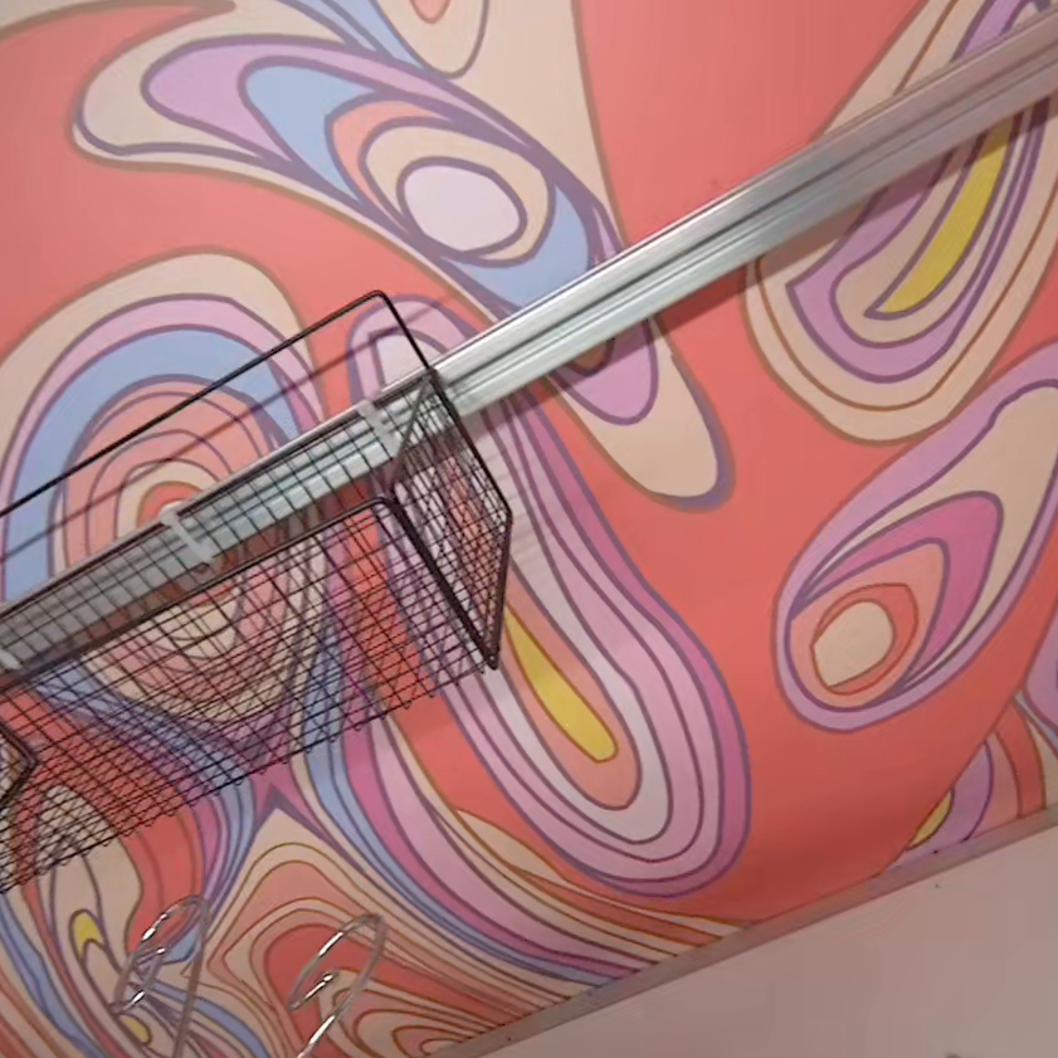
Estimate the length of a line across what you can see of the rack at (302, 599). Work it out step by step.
Physical size ≈ 22.5 cm
Opposite edges: (17, 497), (185, 805)
Apparent size = √((185 − 17)² + (805 − 497)²) = 351 px
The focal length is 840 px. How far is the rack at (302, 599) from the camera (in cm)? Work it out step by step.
Distance from the camera = focal length × physical size ÷ apparent size = 840 × 22.5 ÷ 351 = 53.8 cm
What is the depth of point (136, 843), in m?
0.648
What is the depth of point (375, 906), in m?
0.683
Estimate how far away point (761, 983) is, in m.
0.628
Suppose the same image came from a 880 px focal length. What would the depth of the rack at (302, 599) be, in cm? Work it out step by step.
Distance from the camera = focal length × physical size ÷ apparent size = 880 × 22.5 ÷ 351 = 56.4 cm
